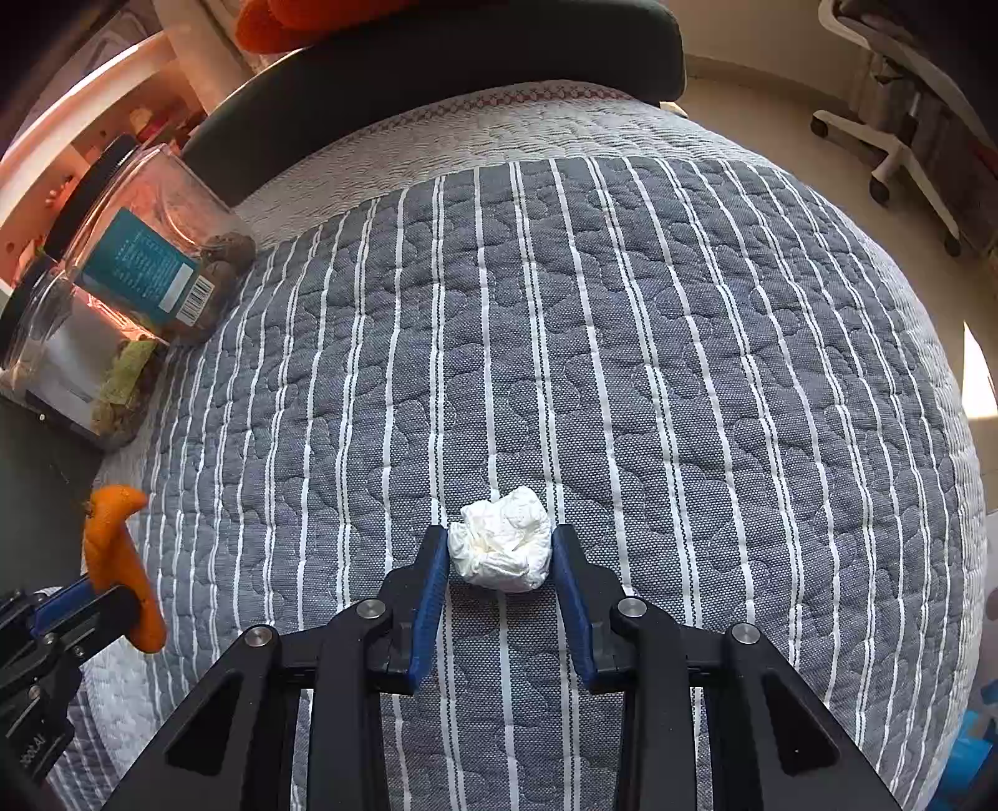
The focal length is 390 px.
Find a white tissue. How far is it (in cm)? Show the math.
Pixel: (500, 547)
Endpoints: (453, 563), (549, 530)
Size in the image = sqrt((549 - 453)^2 + (563 - 530)^2) = 102 px
True size: about 3.2 cm
Distance from the camera = focal length * true size / size in the image = 390 * 3.2 / 102 = 12.2 cm
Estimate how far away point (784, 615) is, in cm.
9.8
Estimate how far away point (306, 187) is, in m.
0.234
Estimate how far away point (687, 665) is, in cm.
5.8
